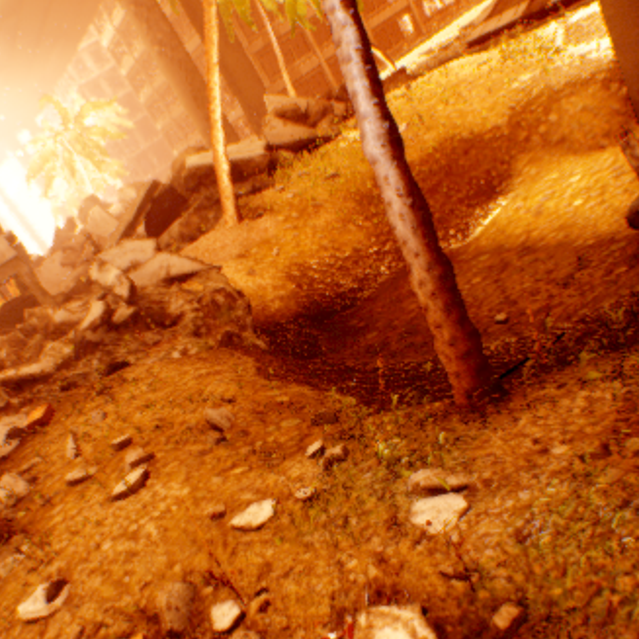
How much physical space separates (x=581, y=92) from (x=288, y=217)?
8695 millimetres

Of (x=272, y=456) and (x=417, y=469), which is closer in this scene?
(x=417, y=469)

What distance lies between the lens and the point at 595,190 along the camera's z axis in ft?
47.6

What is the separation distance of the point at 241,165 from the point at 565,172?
9.36 meters

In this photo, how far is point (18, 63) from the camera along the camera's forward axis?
55008 mm

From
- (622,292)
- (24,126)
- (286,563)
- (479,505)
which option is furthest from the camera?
(24,126)

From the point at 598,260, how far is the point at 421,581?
8.36 m

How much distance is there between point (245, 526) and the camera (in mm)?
5736

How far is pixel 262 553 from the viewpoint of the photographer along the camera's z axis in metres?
5.36

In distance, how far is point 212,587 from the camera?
527cm

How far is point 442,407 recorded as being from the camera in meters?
7.03

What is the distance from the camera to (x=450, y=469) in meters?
5.44

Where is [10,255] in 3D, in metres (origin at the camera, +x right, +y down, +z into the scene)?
(-9.07, -1.78, 18.60)

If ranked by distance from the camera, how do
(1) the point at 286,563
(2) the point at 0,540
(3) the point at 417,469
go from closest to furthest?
(1) the point at 286,563 → (3) the point at 417,469 → (2) the point at 0,540

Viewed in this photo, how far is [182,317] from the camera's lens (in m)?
14.3

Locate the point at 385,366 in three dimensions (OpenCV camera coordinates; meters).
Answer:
(1.14, 0.86, 10.72)

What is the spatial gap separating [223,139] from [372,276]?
17.7 feet

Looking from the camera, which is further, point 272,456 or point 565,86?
point 565,86

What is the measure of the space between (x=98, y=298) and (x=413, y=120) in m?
11.3

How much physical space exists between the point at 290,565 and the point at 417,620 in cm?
150

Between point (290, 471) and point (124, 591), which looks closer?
point (124, 591)

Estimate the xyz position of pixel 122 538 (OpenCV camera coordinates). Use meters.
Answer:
(-2.15, 2.40, 6.52)

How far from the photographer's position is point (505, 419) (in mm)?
5880
